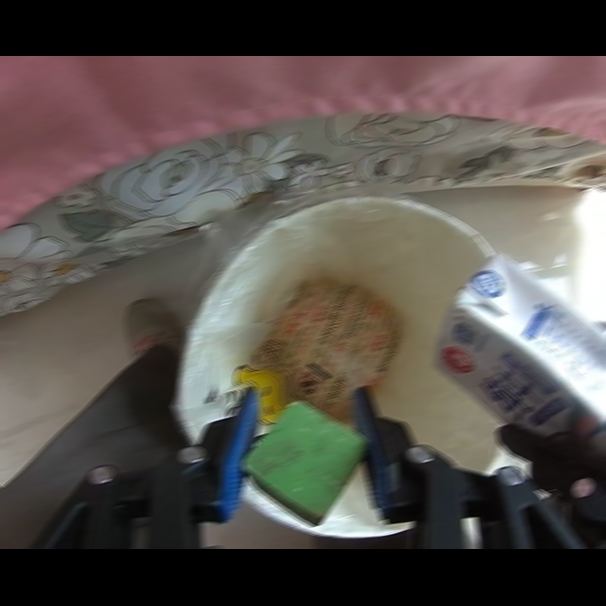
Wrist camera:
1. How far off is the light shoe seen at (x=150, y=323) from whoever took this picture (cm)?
43.0 centimeters
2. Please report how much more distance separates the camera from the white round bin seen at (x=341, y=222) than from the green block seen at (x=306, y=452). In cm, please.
13.1 centimeters
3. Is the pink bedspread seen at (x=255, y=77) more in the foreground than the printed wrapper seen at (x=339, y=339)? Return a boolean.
true
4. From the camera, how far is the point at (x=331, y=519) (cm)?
19.5 centimeters
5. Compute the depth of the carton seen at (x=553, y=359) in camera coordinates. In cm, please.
7.7 centimeters
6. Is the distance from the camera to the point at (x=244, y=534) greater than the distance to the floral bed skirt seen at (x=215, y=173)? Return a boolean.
true
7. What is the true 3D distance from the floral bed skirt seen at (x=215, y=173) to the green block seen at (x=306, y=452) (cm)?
13.4 centimeters
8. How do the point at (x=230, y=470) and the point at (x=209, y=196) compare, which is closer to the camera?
the point at (x=230, y=470)
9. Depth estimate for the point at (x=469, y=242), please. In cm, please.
19.8 centimeters
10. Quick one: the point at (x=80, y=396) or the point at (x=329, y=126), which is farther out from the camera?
the point at (x=80, y=396)
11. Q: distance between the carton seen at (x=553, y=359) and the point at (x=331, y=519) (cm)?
20.1 centimeters
